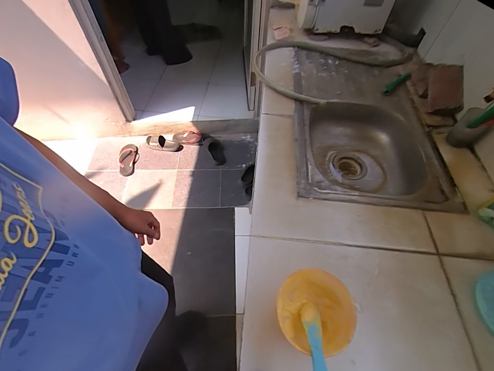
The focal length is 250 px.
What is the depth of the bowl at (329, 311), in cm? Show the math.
Edges: (309, 268), (309, 354)
Real size: about 14.5 cm
Apparent size = 354 - 268 = 86 px
Distance = focal length * real size / apparent size = 250 * 14.5 / 86 = 42.2 cm
